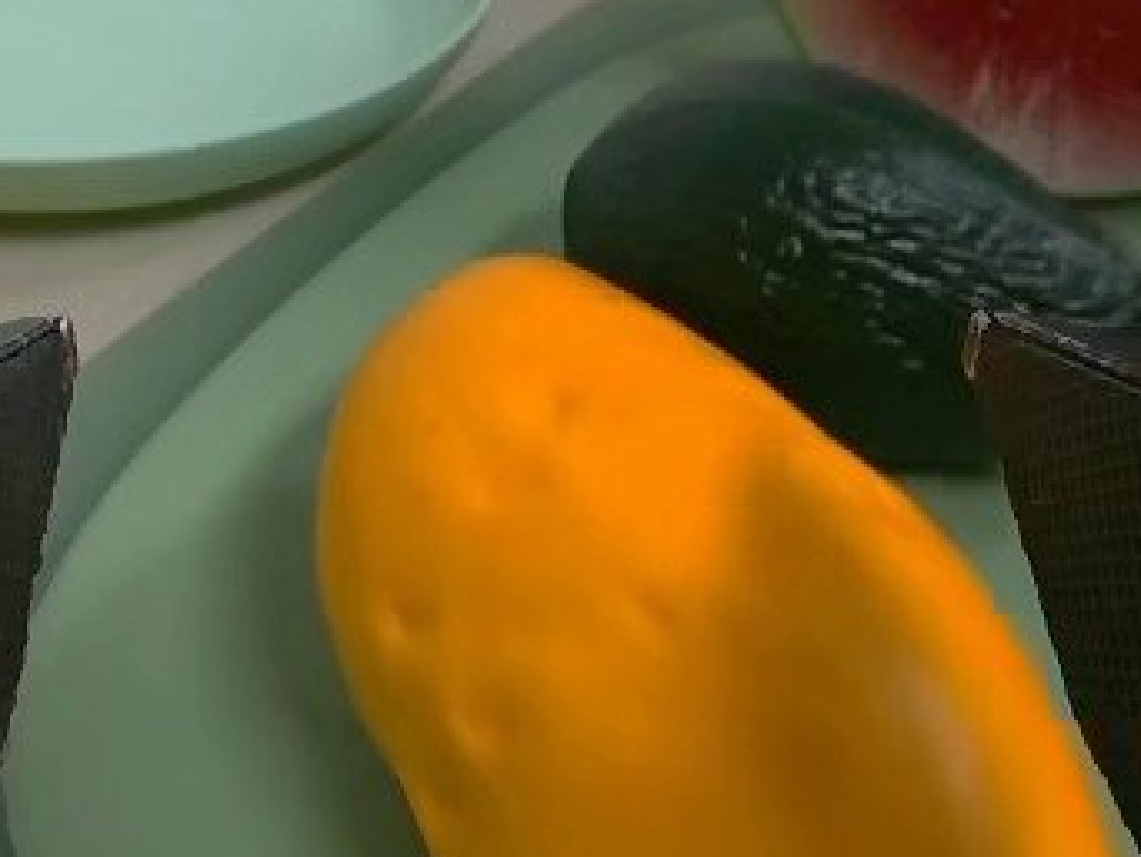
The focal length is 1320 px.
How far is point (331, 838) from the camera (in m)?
0.142
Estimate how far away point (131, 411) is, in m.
0.201
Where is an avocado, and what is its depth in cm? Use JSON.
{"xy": [802, 215], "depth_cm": 16.9}
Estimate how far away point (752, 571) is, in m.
0.114
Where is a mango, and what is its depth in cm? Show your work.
Pixel: (745, 775)
Opposite edges: (425, 837), (965, 567)
Size in the image = √((965 − 425)² + (837 − 567)²) = 604 px
Actual size ≈ 5.3 cm
Distance from the camera = focal length × actual size ÷ size in the image = 1320 × 5.3 ÷ 604 = 11.6 cm
